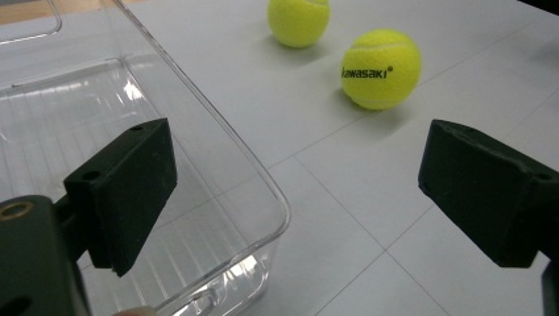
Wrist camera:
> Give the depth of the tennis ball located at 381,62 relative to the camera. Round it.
9 in
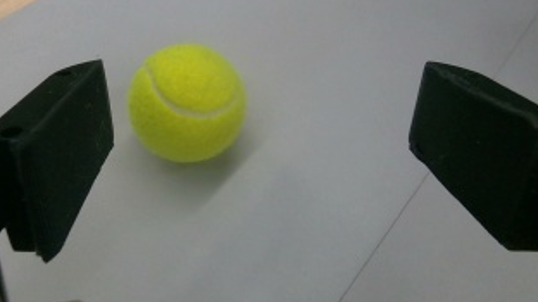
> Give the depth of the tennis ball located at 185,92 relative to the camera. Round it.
7 in
